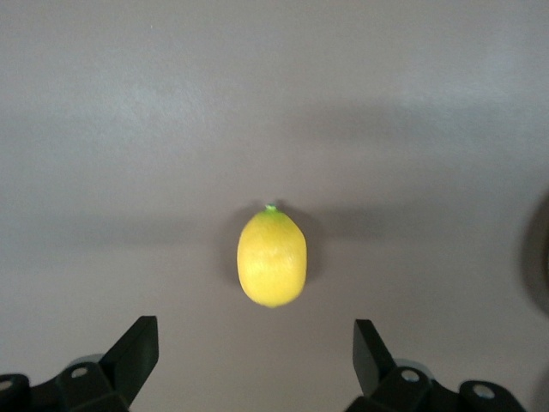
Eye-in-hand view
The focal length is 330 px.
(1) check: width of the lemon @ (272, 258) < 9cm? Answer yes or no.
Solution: yes
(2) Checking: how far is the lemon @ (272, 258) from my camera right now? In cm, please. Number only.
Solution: 27.5
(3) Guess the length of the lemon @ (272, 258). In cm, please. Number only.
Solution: 9.1
